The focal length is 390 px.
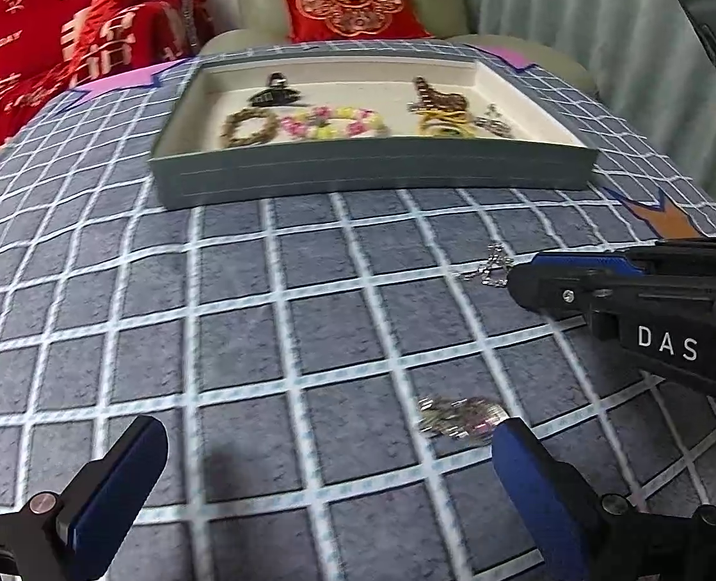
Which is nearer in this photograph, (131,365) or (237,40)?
(131,365)

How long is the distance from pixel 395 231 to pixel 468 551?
0.150 m

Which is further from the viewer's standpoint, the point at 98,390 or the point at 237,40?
the point at 237,40

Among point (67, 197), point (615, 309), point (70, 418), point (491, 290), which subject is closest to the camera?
point (615, 309)

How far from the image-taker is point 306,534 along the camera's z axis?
4.14 inches

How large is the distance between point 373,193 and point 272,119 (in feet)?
0.372

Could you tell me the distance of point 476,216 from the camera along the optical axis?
214 mm

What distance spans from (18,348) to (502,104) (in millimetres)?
421

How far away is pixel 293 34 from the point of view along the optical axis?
0.929 meters

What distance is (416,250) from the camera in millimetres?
193

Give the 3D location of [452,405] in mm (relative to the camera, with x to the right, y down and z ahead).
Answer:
(35, 41, 136)

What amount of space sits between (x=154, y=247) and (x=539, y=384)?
194 millimetres

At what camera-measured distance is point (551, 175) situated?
0.238 meters

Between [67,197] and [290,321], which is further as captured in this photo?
[67,197]

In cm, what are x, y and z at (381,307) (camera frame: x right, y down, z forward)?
(1.0, 0.7, 16.8)

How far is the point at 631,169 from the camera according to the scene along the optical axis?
302 millimetres

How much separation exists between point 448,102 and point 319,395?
0.270 metres

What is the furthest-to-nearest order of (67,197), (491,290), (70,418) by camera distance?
(67,197) → (491,290) → (70,418)

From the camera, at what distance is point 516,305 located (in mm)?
174

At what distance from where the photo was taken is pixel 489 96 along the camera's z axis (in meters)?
0.357

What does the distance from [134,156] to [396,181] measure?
7.92 inches

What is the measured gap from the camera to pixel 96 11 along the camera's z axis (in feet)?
2.327

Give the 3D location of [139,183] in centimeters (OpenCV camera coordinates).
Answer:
(-14.6, -7.5, 23.1)
